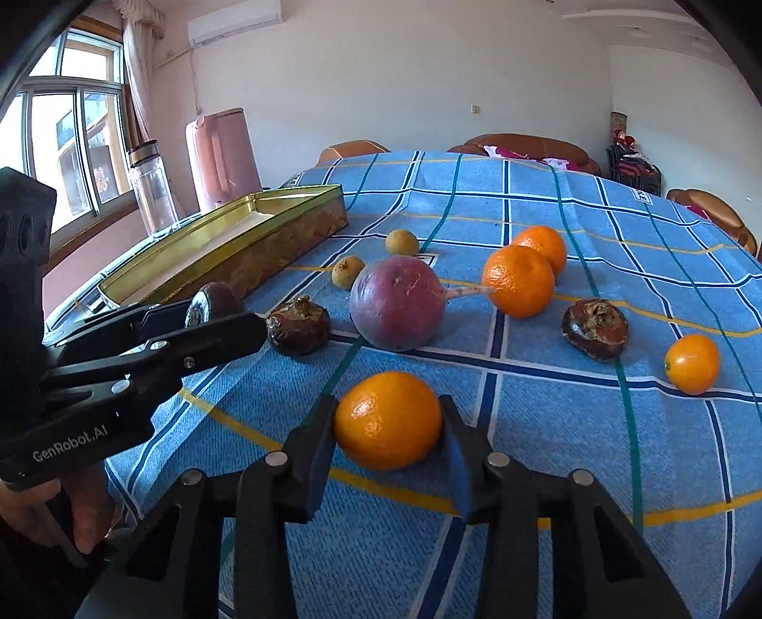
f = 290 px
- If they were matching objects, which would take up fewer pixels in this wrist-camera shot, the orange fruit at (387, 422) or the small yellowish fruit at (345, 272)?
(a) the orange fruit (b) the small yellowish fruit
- b
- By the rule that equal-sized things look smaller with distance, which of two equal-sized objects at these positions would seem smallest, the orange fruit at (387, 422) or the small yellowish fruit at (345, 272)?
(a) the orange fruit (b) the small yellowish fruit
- b
